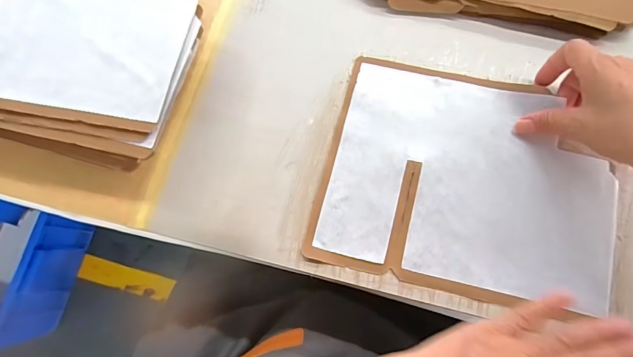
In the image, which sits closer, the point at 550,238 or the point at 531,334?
the point at 531,334

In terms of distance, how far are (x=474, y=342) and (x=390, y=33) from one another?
0.279 metres

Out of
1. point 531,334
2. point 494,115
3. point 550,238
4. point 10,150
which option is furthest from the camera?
point 10,150

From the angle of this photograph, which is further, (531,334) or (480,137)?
(480,137)

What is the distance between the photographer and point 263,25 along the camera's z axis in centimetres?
38.9

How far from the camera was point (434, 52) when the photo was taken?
36.1cm

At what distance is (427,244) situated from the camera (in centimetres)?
31.5

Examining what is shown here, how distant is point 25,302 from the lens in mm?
955

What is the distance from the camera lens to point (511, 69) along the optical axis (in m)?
0.348

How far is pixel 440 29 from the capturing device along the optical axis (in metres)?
0.366

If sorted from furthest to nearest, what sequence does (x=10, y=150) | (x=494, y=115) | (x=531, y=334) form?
1. (x=10, y=150)
2. (x=494, y=115)
3. (x=531, y=334)

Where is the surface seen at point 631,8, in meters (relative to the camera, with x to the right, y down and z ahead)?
(0.290, -0.156, 0.327)

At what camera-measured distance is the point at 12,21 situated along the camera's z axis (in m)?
0.360

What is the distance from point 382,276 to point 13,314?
3.214 ft

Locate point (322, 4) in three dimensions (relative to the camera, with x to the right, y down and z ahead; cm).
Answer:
(0.7, -17.3, 38.7)

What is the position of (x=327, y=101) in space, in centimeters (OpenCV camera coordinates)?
(1.1, -7.2, 36.0)

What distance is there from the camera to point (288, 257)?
12.90 inches

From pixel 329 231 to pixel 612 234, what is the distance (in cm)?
23.6

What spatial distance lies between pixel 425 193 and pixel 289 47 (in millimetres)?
192

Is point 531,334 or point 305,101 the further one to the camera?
point 305,101

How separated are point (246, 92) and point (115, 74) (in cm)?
10.4

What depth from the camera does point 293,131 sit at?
35.7cm
